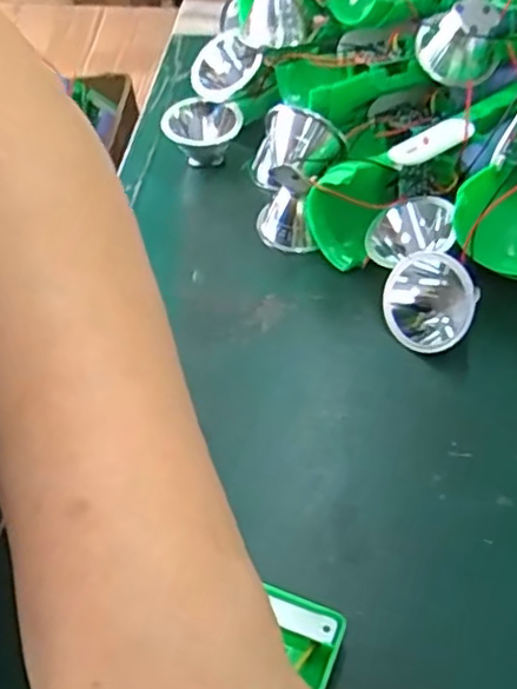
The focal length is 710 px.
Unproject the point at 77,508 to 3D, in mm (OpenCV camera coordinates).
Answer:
(-38, 34, 146)

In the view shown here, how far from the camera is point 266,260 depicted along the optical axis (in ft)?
1.23

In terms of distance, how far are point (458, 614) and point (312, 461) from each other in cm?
8.2

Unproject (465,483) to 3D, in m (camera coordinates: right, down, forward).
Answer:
(0.083, 0.056, 0.282)

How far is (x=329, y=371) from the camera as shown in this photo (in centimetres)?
32.0

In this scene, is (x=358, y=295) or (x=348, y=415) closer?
(x=348, y=415)

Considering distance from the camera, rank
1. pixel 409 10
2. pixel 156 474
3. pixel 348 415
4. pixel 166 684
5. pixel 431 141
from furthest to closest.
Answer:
pixel 409 10 > pixel 431 141 > pixel 348 415 > pixel 156 474 > pixel 166 684

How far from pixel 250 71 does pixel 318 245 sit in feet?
0.39

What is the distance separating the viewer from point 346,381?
1.039 feet

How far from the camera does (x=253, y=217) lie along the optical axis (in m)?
0.40

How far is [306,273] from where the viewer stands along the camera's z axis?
36.4 cm

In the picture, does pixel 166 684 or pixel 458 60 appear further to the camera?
pixel 458 60

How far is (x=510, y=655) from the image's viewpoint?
23.8 centimetres

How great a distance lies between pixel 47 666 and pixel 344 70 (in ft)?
1.09

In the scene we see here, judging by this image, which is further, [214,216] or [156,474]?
[214,216]

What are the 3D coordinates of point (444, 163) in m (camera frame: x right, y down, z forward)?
(0.093, -0.090, 0.362)

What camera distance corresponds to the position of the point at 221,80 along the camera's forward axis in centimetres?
41.4

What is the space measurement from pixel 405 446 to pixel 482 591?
65 mm

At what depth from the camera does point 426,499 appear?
0.28m

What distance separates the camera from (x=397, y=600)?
0.26 meters

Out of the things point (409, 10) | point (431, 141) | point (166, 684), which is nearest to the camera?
point (166, 684)

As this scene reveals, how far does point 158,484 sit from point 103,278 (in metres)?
0.07

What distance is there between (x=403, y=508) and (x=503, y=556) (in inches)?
1.62
